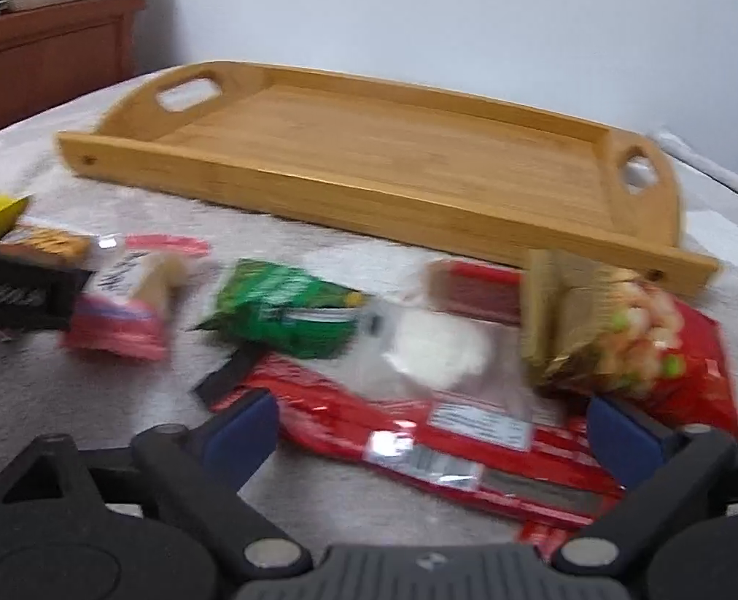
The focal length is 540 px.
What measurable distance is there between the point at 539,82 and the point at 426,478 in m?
0.644

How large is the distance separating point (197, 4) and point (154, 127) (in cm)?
51.3

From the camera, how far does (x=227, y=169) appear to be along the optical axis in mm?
266

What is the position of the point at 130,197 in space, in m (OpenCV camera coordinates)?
(-0.138, -0.056, 0.288)

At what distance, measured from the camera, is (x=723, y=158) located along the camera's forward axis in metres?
0.628

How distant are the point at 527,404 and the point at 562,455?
29mm

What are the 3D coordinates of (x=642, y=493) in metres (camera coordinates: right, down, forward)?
(0.038, 0.029, 0.068)

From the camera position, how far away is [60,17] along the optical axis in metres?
0.516

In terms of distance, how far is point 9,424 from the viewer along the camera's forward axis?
0.166 meters

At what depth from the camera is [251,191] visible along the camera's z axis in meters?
0.270

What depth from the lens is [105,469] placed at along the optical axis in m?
0.082

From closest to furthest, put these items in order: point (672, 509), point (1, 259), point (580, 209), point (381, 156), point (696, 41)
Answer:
point (672, 509) < point (1, 259) < point (580, 209) < point (381, 156) < point (696, 41)

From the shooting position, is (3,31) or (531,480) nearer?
(531,480)

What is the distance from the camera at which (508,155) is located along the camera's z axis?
371mm

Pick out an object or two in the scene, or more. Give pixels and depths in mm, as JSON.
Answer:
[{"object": "red bar", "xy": [440, 443], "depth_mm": 153}, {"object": "tray", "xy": [382, 198], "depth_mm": 252}]

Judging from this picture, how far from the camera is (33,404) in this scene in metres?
0.174

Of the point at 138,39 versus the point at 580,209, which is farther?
the point at 138,39

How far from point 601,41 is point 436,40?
221 millimetres
